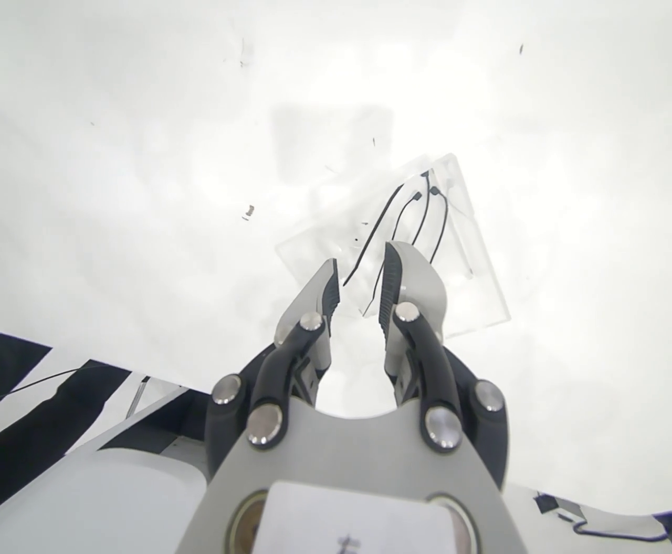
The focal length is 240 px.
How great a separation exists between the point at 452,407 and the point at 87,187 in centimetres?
23.7

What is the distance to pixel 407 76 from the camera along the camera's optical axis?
117mm

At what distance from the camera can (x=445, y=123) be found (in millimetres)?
124

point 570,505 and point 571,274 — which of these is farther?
point 570,505

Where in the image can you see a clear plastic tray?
[473,294]

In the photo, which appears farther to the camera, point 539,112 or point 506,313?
point 506,313

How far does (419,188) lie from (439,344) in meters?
0.093

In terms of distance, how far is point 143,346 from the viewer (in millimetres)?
213

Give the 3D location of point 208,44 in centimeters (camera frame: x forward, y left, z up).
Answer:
(11.8, 7.4, 10.8)

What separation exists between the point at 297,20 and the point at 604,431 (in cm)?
38.3

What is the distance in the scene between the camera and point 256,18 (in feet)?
0.368

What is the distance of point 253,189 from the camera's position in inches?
5.74

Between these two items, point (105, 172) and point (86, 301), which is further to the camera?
point (86, 301)

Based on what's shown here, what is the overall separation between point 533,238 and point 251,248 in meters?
0.185

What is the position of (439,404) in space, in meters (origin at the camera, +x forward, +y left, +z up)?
(0.062, -0.022, -0.039)

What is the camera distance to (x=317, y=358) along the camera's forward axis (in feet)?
0.272

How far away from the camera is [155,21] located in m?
0.115

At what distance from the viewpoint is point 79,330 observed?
210 mm
